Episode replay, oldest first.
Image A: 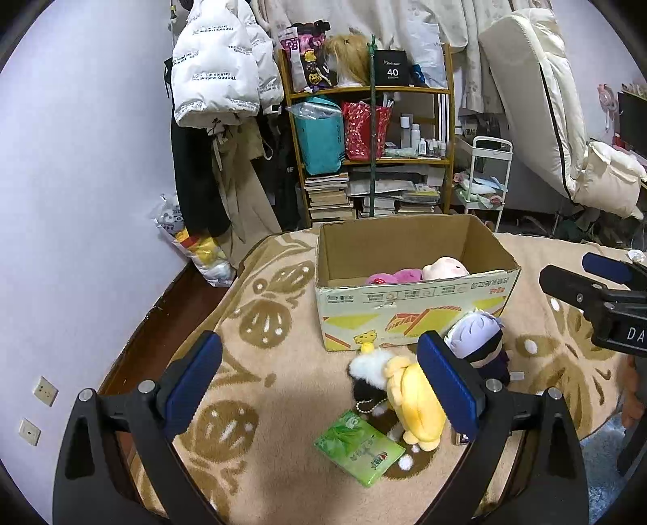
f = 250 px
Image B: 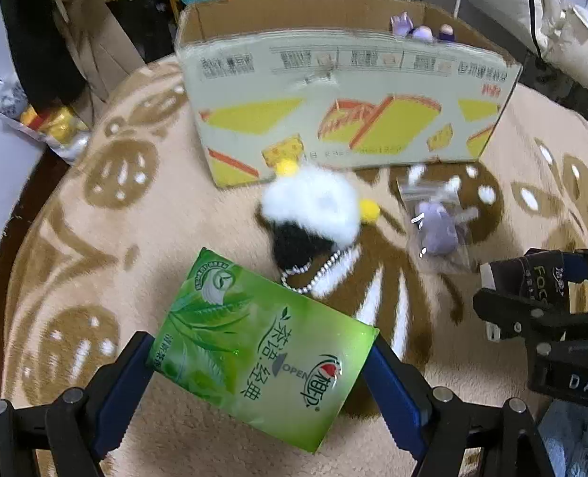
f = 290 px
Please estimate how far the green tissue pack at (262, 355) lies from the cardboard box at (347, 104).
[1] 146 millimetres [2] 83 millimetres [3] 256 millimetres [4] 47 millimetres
[1] 146 millimetres

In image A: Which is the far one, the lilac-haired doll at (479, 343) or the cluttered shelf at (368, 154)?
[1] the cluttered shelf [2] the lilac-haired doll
[1] the cluttered shelf

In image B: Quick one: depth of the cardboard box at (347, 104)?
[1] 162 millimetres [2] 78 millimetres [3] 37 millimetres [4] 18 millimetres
[1] 162 millimetres

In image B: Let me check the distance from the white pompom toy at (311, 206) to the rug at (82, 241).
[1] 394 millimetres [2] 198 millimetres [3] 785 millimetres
[2] 198 millimetres

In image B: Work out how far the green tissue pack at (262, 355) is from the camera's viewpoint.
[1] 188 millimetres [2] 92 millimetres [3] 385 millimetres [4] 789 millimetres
[2] 92 millimetres

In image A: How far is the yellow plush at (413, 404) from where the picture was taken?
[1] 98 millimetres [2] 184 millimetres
[2] 184 millimetres

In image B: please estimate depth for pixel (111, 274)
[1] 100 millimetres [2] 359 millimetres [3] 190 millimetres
[3] 190 millimetres

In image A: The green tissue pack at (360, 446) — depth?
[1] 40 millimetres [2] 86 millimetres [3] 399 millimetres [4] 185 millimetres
[4] 185 millimetres

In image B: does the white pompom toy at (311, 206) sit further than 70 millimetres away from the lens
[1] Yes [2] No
[1] Yes

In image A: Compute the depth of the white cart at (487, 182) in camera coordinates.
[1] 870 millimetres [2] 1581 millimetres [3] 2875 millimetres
[1] 870 millimetres

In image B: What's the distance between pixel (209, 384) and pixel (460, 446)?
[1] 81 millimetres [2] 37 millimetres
[1] 81 millimetres

